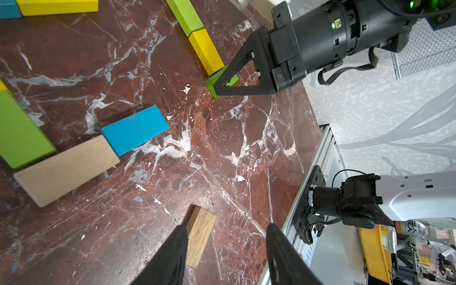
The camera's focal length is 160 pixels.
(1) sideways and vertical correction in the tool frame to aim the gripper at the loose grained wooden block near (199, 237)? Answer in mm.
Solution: The alignment correction needed for the loose grained wooden block near (199, 237) in the gripper frame is 34 mm left and 101 mm down.
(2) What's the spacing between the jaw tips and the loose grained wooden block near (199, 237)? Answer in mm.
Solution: About 124 mm from the loose grained wooden block near (199, 237).
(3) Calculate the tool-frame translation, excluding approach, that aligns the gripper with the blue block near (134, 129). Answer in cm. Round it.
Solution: The alignment correction needed for the blue block near (134, 129) in the end effector's frame is 10 cm left and 2 cm up.
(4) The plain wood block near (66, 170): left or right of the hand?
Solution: Left!
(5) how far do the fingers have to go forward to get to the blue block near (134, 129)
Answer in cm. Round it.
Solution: 9 cm from the fingertips.
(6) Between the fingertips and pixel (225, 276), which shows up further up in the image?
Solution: In the image, the fingertips appear further up.
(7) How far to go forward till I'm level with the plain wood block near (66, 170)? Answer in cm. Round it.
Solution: 5 cm ahead.
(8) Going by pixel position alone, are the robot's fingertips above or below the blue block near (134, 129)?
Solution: The robot's fingertips appear below the blue block near (134, 129) in the camera image.
